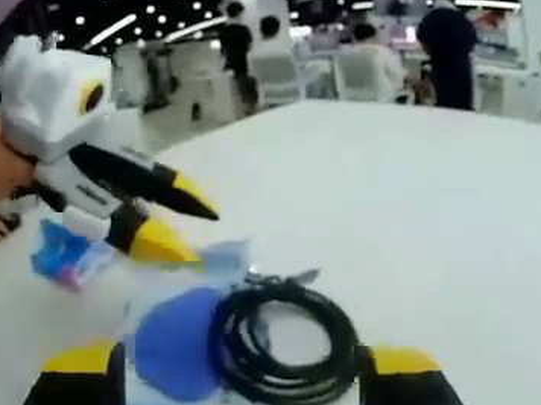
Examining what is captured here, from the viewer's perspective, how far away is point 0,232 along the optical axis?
44.5 cm

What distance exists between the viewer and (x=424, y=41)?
222.4 centimetres

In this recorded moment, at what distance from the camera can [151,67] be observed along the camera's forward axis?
185.76 inches

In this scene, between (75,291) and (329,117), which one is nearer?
(75,291)

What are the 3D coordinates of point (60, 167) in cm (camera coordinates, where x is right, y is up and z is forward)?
(-14.0, 2.4, 18.2)

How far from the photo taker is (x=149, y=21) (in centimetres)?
446.9

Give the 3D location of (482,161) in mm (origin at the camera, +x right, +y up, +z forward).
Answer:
(385, 74, 488)

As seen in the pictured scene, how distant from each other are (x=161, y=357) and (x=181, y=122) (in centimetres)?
506.8

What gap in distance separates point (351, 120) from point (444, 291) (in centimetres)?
66.2

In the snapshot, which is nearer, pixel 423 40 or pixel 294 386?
pixel 294 386

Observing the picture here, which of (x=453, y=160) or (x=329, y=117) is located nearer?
(x=453, y=160)

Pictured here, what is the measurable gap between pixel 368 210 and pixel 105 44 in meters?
5.424

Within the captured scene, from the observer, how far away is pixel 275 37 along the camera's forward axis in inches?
108.68

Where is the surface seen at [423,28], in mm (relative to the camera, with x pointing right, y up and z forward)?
(1295, 1429, 2168)

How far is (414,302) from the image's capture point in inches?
9.54

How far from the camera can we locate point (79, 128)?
0.616 ft

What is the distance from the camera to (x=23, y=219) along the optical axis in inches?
20.50

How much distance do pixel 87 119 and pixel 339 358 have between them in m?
0.238

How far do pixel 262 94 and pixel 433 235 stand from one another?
9.452ft

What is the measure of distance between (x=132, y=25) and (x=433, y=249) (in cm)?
557.3

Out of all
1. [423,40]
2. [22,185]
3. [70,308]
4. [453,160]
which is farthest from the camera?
[423,40]

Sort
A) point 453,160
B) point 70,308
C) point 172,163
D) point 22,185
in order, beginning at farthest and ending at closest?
point 172,163 → point 453,160 → point 70,308 → point 22,185

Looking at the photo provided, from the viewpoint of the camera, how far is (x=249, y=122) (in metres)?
0.968
